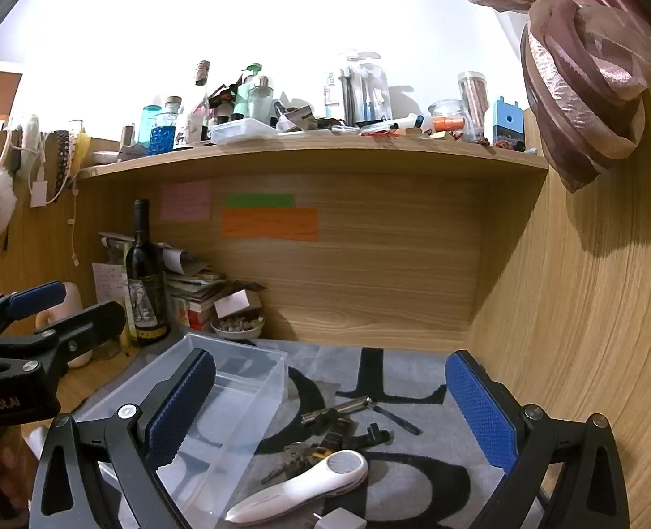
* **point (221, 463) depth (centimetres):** 17.5
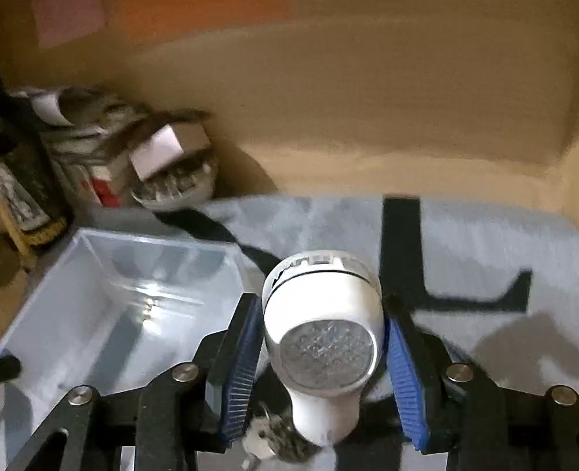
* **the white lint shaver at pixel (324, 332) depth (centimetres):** 10.5
